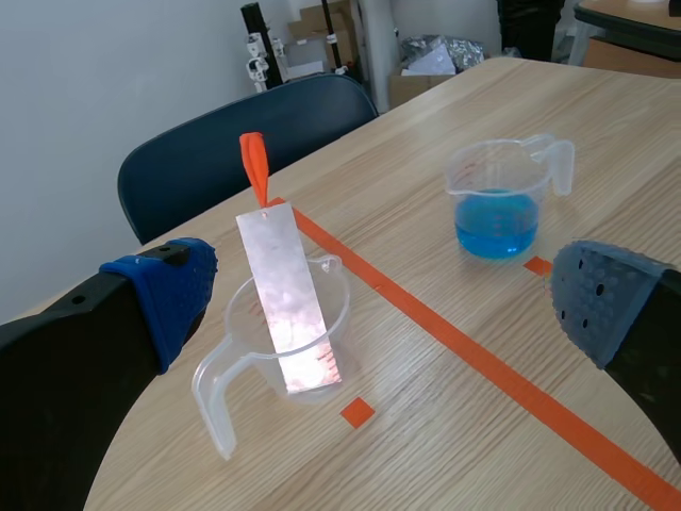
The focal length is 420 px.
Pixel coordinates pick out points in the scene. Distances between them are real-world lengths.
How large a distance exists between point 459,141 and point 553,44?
2262 mm

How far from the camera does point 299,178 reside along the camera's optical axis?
23.89 inches

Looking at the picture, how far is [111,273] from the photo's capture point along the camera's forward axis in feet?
0.285

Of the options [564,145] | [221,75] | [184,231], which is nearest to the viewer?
[564,145]

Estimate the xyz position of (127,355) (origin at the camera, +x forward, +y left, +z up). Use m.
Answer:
(0.084, 0.044, -0.019)

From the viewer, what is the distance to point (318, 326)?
33.3 centimetres

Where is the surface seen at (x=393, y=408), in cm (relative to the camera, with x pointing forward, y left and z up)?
(31.8, -3.7, -11.1)

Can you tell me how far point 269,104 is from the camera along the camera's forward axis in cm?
68.8

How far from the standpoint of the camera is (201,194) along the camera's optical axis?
0.653m

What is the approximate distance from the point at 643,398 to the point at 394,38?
2.605 m

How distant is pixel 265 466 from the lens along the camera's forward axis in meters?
0.305

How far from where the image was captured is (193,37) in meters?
1.478

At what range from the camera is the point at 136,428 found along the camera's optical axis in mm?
353

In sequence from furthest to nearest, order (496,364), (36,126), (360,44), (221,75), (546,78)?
(360,44) > (221,75) > (36,126) > (546,78) > (496,364)

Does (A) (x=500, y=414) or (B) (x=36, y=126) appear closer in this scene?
(A) (x=500, y=414)

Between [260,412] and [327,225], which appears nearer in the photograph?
[260,412]

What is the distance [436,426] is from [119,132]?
1.273m

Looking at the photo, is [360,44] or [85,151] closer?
[85,151]

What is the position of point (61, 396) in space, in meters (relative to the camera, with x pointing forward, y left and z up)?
(0.067, 0.046, -0.022)

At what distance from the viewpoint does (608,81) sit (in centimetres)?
63.3

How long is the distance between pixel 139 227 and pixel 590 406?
0.598 metres

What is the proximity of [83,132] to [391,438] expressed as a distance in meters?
1.197

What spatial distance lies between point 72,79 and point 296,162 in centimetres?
80.2
